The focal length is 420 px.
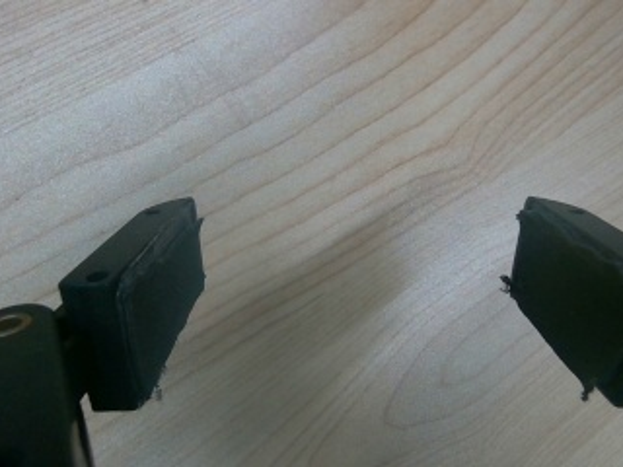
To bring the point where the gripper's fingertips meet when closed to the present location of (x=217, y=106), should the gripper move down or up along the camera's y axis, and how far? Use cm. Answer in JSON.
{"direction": "up", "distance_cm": 3.4}

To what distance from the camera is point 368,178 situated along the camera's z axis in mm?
135

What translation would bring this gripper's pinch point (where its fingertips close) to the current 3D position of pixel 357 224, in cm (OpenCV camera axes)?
(0.5, 0.2, 2.6)

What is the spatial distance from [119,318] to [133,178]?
0.219 feet

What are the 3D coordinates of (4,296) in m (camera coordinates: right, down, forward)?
(-0.084, 0.017, 0.119)

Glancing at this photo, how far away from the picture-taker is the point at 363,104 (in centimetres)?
13.6

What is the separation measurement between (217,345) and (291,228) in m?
0.041

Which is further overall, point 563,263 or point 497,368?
point 497,368

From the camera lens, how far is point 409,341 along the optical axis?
13.2cm

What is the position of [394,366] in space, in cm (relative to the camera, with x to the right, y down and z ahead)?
(2.6, 4.2, 13.1)

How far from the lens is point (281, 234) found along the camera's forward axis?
0.130 m

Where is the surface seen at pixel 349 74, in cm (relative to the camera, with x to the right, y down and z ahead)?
(1.2, -5.2, 13.7)

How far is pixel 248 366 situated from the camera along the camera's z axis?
12.5cm

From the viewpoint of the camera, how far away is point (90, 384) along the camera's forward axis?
0.074 meters

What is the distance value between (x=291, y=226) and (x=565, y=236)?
7.5cm

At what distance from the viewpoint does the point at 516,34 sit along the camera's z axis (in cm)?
14.6

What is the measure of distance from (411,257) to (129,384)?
0.090 m

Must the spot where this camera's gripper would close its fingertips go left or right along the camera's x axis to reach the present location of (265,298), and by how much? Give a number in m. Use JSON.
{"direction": "left", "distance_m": 0.023}

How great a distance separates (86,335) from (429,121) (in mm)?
115

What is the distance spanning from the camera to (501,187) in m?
0.140

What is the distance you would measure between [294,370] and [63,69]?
0.367 ft

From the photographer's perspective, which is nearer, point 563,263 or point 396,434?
point 563,263

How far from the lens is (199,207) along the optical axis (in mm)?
128

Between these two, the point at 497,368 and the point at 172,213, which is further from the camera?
the point at 497,368

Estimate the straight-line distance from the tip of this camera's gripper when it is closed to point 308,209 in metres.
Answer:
0.027
